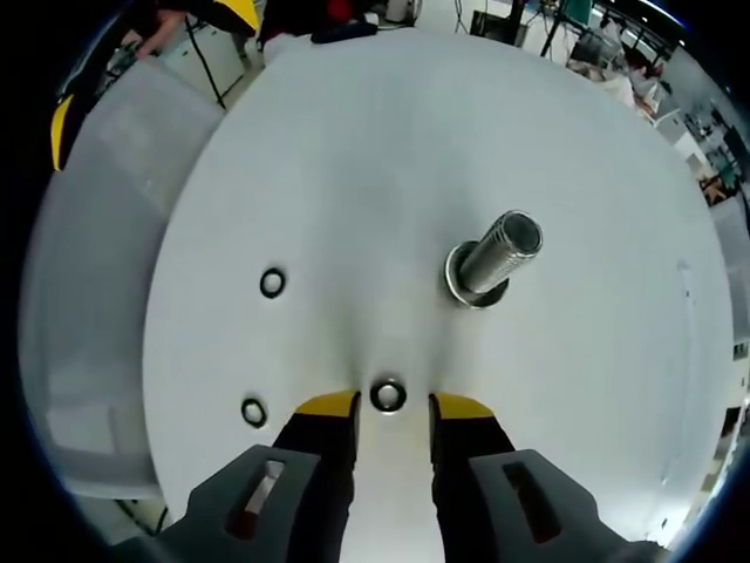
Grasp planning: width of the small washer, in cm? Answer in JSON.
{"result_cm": 1.8}
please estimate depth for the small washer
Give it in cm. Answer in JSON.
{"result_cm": 12.2}
